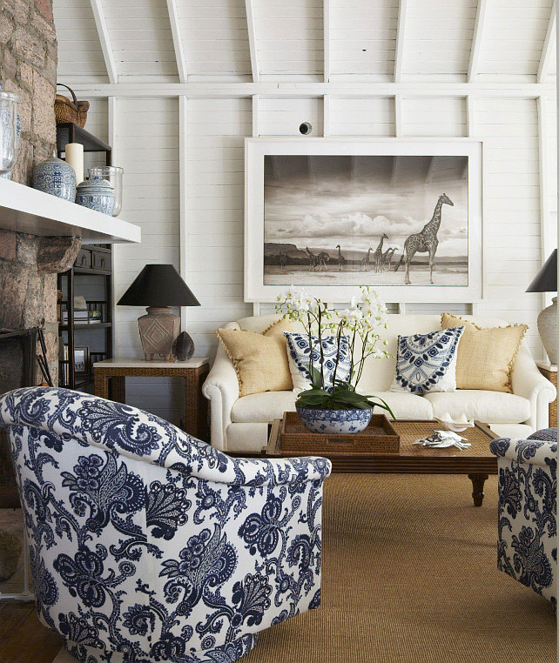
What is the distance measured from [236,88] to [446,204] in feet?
5.92

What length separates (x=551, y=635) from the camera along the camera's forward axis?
2223mm

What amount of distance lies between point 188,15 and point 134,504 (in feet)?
13.6

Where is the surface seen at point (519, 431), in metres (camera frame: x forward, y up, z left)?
(4.11, -0.61, -1.45)

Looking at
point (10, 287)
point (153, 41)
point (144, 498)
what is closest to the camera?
point (144, 498)

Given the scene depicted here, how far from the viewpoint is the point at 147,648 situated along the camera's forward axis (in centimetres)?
186

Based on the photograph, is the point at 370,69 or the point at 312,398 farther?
the point at 370,69

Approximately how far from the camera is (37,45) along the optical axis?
10.5 ft

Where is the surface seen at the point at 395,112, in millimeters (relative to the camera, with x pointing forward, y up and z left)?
(5129, 1650, -876)

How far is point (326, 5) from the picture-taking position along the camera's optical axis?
15.5 feet

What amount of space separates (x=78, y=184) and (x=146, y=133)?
213 cm

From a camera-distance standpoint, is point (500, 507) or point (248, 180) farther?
point (248, 180)

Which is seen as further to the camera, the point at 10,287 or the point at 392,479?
the point at 392,479

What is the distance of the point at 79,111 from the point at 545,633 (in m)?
4.13

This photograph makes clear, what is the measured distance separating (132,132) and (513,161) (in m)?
2.91

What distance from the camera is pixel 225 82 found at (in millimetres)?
5160

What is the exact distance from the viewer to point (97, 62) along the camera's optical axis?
16.8 feet

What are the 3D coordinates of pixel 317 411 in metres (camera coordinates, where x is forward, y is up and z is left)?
(3.04, -0.36, -0.17)

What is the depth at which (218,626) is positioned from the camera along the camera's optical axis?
191 centimetres

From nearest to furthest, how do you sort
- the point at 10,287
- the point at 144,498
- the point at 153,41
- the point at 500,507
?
1. the point at 144,498
2. the point at 500,507
3. the point at 10,287
4. the point at 153,41

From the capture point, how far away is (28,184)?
3.08m

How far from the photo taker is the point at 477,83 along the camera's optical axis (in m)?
5.11

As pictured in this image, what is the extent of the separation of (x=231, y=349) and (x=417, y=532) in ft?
6.26
